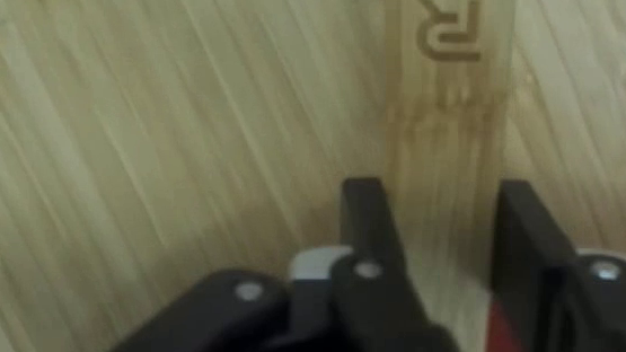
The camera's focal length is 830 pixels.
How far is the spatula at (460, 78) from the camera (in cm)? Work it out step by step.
Physical span ≈ 2.3 cm
Edge pixels: (386, 75), (513, 81)
Apparent span = √((513 − 386)² + (81 − 75)²) = 127 px
Distance = focal length × physical span ÷ apparent span = 830 × 2.3 ÷ 127 = 15.0 cm
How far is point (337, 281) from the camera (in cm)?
12.5
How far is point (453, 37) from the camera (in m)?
0.15
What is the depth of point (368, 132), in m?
0.21
